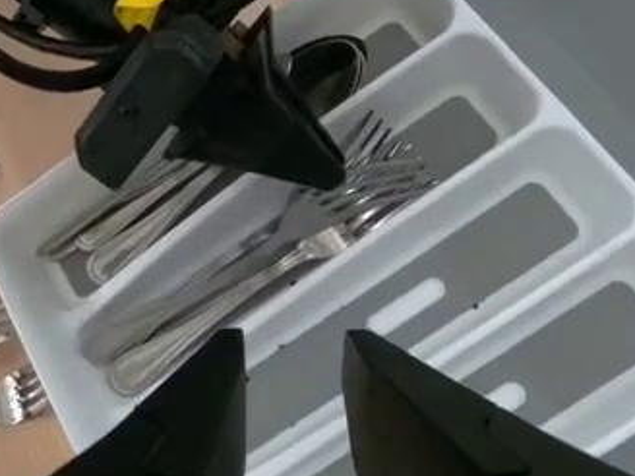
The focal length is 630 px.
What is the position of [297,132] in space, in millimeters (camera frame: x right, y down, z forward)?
(-9, -44, 266)

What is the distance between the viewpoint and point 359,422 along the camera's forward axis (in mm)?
96

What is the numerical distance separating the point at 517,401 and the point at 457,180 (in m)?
0.11

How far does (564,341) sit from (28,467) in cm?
28.0

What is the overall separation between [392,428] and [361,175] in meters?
0.25

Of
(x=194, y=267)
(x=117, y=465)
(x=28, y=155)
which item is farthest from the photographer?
(x=28, y=155)

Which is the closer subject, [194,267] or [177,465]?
[177,465]

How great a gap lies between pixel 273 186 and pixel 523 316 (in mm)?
135

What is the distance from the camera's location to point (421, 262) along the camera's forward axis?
1.049 feet

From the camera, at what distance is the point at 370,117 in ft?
1.05

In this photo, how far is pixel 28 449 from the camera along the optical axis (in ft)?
1.06

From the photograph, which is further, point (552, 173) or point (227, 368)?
point (552, 173)

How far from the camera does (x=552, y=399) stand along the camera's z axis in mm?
296

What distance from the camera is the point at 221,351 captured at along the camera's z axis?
94mm

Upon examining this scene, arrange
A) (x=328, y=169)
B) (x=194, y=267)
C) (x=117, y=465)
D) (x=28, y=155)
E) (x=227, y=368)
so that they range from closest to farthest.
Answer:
1. (x=117, y=465)
2. (x=227, y=368)
3. (x=328, y=169)
4. (x=194, y=267)
5. (x=28, y=155)

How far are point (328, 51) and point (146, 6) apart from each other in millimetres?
117

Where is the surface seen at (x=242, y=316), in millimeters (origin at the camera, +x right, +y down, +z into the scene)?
(-38, 40, 316)

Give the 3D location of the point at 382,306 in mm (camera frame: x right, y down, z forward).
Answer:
(31, 34, 316)

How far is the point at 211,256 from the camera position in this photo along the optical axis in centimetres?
32.4

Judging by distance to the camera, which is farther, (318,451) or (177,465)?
(318,451)

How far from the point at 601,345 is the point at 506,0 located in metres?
0.19

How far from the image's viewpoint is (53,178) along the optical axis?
0.31 metres

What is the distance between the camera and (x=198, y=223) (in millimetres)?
315
